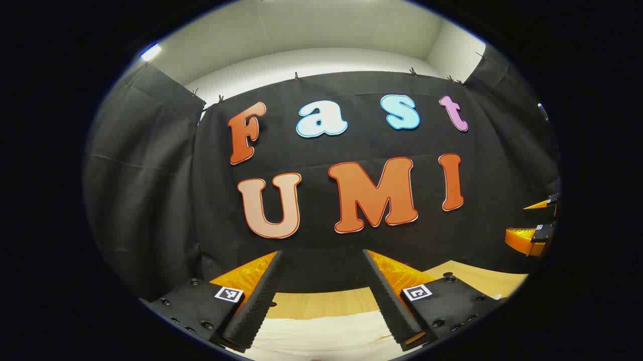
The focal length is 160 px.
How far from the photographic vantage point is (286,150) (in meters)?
0.661

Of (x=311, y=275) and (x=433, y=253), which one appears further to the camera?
(x=311, y=275)

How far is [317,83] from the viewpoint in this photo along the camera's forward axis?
68.9cm

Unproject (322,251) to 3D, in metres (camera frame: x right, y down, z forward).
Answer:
(0.005, 0.363, 0.665)

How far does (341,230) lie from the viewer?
608 millimetres

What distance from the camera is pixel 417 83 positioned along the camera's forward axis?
0.671 m

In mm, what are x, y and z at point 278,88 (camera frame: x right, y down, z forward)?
(-241, -597, 723)

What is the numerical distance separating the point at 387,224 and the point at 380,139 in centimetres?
40.4

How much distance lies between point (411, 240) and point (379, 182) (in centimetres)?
31.5

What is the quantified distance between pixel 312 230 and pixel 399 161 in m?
0.485

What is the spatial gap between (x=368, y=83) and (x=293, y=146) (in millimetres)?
570

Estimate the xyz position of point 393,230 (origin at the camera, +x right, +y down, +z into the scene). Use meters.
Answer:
(0.284, 0.216, 0.555)

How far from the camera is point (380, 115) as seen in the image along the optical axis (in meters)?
0.646

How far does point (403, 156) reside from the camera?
618 millimetres

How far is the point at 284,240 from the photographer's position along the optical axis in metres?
0.646

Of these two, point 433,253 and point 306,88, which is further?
point 306,88

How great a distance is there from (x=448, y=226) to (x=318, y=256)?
24.99 inches

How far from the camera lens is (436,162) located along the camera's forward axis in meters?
0.563

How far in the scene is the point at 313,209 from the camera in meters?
0.640

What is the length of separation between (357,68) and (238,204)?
1137 millimetres
